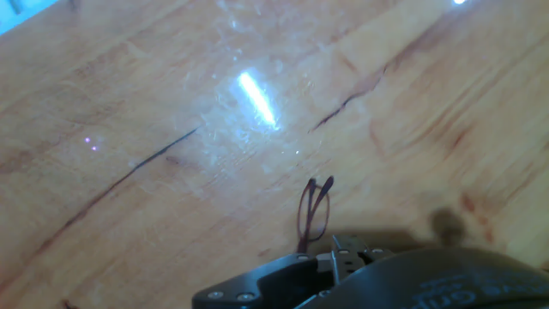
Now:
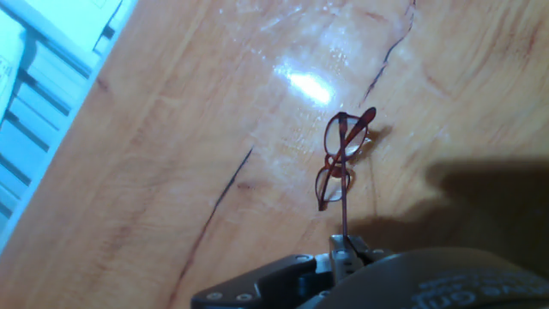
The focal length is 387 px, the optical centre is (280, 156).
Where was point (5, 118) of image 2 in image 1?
out of view
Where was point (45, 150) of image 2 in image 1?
out of view
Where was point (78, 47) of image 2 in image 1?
out of view
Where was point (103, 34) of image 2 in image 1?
out of view
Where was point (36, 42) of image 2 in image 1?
out of view
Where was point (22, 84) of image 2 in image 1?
out of view
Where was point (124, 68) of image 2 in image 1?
out of view
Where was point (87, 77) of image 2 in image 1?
out of view
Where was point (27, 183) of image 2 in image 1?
out of view
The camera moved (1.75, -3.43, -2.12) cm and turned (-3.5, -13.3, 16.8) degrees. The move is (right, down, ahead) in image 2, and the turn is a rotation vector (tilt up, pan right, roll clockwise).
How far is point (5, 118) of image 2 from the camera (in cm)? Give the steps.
Same point in image 1: out of view, so can't triangulate
Depth by eye ≈ 40.8 cm
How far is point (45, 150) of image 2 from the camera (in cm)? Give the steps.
Same point in image 1: out of view, so can't triangulate
Depth by eye ≈ 40.1 cm
